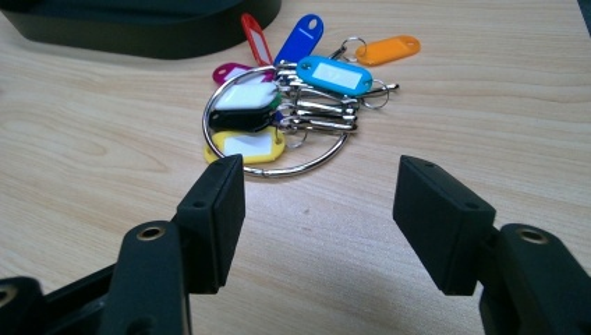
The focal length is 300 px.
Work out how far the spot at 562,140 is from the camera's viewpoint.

Around 0.157 metres.

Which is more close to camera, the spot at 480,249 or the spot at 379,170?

The spot at 480,249.

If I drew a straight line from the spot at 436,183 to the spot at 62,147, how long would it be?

Around 0.223 metres.

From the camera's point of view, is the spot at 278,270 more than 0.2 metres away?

No.

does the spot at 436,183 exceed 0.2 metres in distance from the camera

No.

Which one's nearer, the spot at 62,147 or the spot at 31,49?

The spot at 62,147.

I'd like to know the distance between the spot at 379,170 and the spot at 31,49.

Around 0.335 metres.

